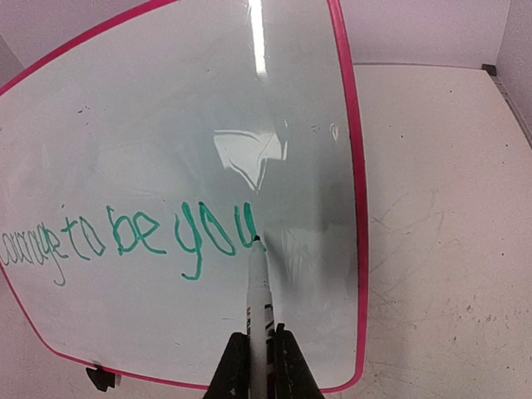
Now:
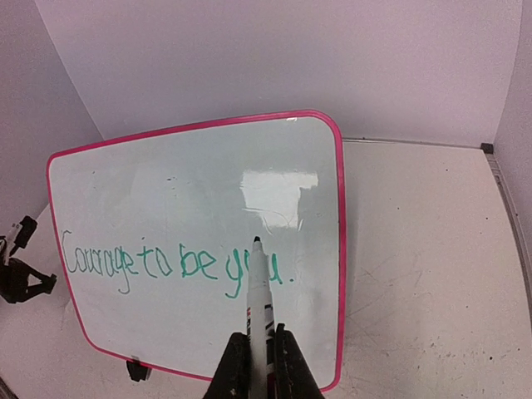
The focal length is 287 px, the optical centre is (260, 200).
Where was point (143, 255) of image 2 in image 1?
[68, 230]
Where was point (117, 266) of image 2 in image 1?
[45, 250]
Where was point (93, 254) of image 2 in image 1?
[19, 239]
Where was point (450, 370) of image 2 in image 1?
[492, 337]
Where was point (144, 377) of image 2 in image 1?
[112, 384]
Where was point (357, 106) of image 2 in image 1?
hidden
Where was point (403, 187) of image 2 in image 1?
[404, 113]
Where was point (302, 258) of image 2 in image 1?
[293, 206]
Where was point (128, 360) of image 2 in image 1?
[89, 366]
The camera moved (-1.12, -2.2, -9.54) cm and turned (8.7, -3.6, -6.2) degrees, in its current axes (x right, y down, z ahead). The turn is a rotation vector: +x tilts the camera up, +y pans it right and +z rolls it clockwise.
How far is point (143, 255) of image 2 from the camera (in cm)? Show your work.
In image 1: (68, 230)
Lens distortion: too large to triangulate
Depth by eye ≈ 27.6 cm
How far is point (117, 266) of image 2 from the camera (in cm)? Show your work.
In image 1: (45, 250)
Lens distortion: too large to triangulate
Depth by eye ≈ 28.9 cm
